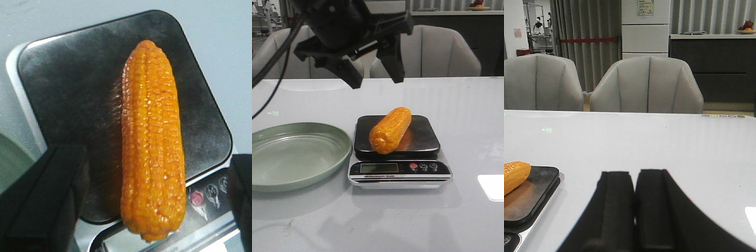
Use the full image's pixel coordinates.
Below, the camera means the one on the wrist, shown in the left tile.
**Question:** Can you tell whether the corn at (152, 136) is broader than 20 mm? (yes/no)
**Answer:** yes

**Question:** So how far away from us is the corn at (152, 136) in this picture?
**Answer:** 196 mm

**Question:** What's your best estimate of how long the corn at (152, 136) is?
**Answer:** 133 mm

